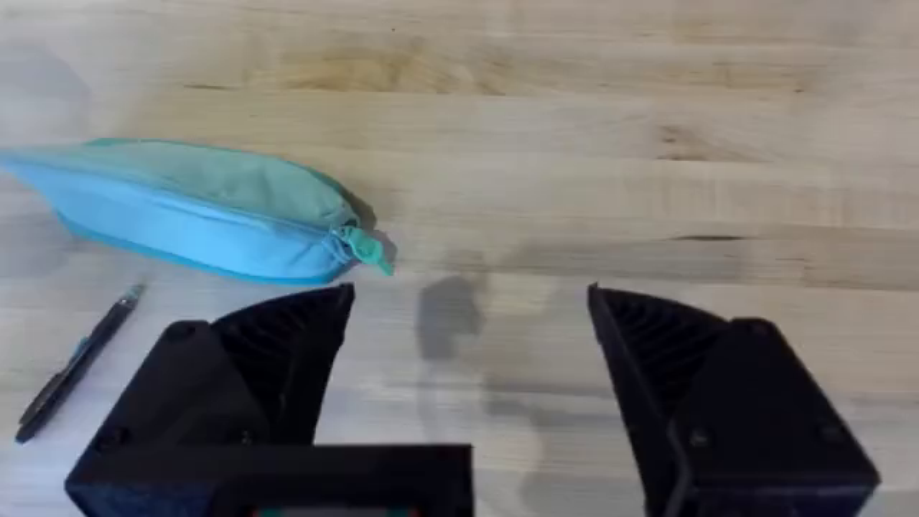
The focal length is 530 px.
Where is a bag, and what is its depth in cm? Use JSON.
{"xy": [224, 210], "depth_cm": 32.0}
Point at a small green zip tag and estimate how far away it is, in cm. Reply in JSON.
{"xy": [365, 244], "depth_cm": 36.4}
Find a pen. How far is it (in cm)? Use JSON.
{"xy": [59, 387], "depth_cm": 39.7}
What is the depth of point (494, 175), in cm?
40.3
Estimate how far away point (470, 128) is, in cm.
40.6
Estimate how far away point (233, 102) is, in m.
0.41
